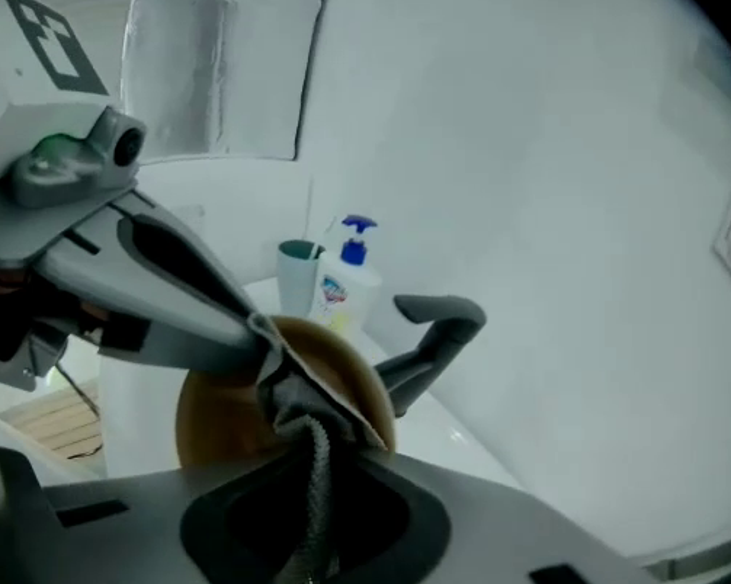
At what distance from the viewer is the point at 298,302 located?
14.01 inches

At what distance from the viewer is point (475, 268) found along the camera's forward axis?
0.277 meters

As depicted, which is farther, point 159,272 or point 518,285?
point 518,285

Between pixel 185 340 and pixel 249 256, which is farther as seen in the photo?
pixel 249 256

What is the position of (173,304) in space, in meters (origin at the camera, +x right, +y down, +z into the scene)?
(-0.067, 0.002, 0.060)

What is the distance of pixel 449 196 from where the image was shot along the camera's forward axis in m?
0.285

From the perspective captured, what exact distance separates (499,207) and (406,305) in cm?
19.2

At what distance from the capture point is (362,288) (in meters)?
0.269

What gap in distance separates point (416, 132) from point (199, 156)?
0.391 metres

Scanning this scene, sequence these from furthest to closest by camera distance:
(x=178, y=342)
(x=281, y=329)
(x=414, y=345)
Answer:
1. (x=414, y=345)
2. (x=281, y=329)
3. (x=178, y=342)

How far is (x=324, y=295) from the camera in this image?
0.975ft

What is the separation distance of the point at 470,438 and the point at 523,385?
0.355 ft

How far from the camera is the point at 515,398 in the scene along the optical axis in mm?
250

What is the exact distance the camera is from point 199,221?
0.335m

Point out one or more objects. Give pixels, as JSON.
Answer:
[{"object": "brown bowl", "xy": [205, 420]}, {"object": "grey cloth", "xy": [320, 497]}]

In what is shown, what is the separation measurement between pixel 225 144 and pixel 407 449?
2.033 feet

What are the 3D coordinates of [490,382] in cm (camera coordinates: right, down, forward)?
(17.7, 11.9, 27.4)

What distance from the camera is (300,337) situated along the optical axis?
100 millimetres
